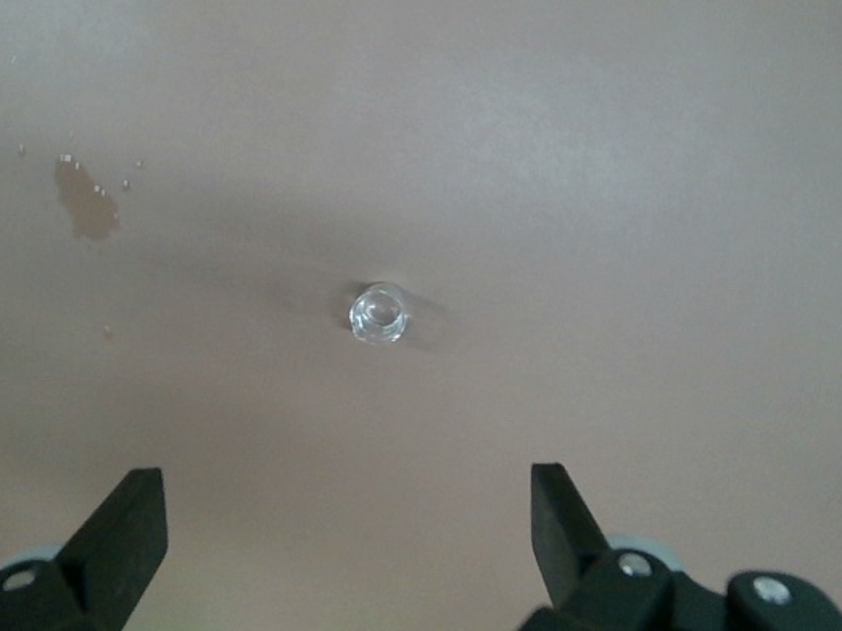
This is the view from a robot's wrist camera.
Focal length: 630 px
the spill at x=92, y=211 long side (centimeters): 9.3
